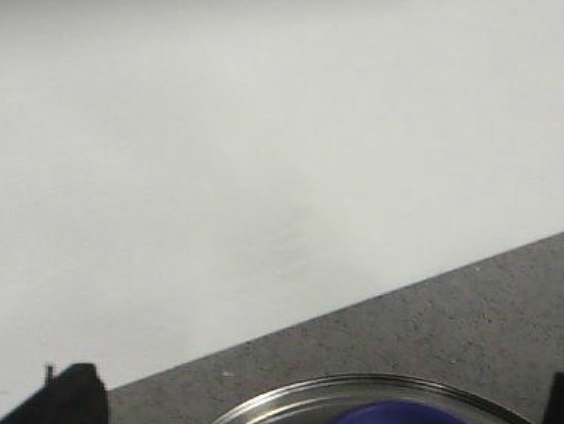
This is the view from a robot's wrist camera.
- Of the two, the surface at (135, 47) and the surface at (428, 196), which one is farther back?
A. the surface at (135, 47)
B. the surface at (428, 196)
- B
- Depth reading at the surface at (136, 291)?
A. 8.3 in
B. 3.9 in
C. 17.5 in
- C
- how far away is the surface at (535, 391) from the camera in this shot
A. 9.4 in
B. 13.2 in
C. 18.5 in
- C
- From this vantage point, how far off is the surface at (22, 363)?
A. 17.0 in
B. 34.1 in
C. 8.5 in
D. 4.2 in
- A
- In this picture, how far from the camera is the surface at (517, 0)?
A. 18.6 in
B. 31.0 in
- A
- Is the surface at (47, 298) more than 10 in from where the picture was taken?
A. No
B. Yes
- B
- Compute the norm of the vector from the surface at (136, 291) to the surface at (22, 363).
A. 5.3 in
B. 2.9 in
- B
